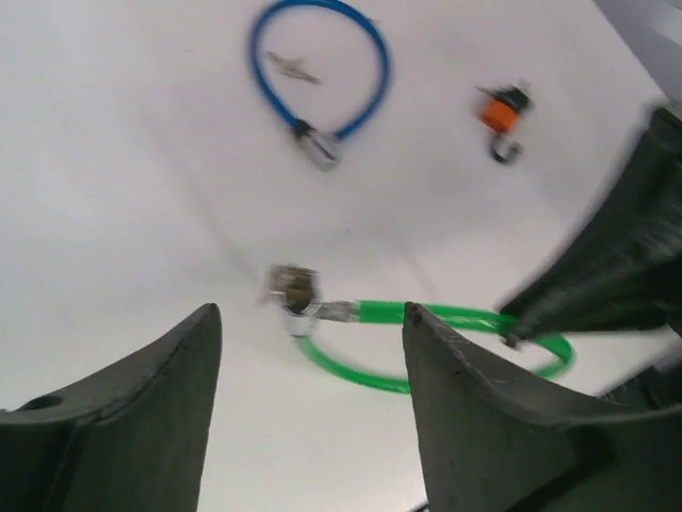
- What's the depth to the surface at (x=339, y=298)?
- 17.7 inches.
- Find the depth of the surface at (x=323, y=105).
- 20.9 inches.
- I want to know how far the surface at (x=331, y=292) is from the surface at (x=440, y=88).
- 12.5 inches.
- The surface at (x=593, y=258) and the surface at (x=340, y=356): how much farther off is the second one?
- 8.0 inches.
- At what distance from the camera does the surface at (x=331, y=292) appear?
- 17.7 inches.
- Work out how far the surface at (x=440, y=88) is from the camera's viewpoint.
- 23.2 inches.
